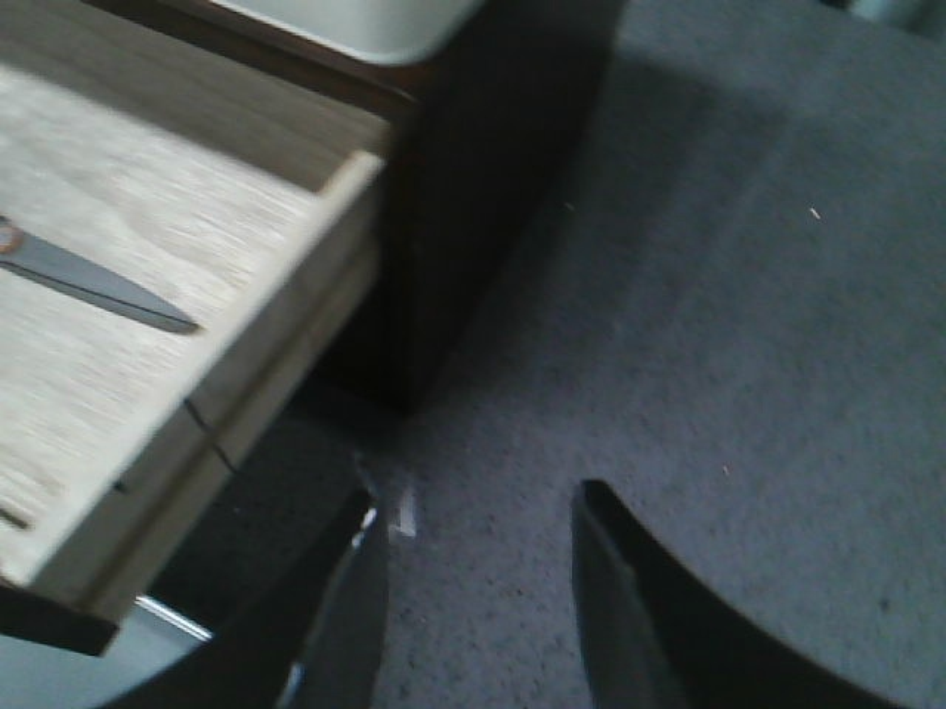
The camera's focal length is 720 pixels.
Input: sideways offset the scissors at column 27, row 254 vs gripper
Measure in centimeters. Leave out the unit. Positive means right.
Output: -16.0
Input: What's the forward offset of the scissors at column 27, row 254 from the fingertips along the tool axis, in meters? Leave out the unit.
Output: 0.160
